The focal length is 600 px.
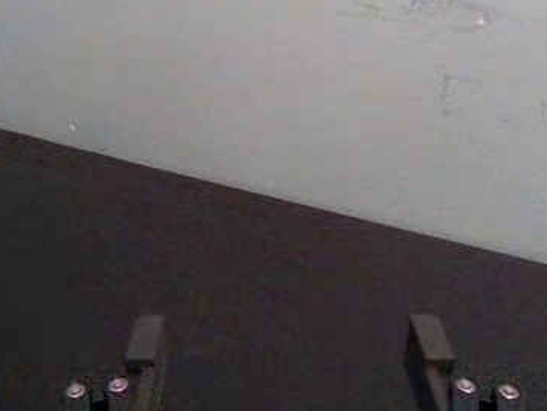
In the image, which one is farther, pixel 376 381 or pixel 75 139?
pixel 75 139

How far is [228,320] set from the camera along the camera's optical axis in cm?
32.8

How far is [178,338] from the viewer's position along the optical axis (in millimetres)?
312

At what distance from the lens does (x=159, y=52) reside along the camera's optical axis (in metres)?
0.401

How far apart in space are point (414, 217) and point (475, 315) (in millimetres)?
91

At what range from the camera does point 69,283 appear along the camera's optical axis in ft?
1.081

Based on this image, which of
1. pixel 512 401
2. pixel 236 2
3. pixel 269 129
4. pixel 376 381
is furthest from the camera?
pixel 269 129

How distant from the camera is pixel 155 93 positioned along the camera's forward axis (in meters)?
0.418

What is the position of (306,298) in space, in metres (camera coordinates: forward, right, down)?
(0.352, 0.019, 0.053)

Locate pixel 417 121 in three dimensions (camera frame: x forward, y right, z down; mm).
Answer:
(395, 95, -56)

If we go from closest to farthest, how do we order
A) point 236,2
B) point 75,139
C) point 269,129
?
point 236,2 < point 269,129 < point 75,139

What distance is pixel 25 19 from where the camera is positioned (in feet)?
1.332

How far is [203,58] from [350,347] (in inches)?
8.12

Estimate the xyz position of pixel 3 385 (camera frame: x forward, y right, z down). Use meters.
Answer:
(0.271, -0.119, 0.079)

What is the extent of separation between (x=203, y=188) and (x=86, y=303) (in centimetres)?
13.3

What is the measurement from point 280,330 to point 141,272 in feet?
0.281

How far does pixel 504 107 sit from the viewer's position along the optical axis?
380 mm

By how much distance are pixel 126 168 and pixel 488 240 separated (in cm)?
26.3

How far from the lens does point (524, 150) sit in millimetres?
393

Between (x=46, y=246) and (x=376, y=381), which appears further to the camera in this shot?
(x=46, y=246)

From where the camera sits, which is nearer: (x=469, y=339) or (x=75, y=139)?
(x=469, y=339)

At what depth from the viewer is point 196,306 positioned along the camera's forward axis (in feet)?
1.090

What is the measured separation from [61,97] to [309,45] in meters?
0.188
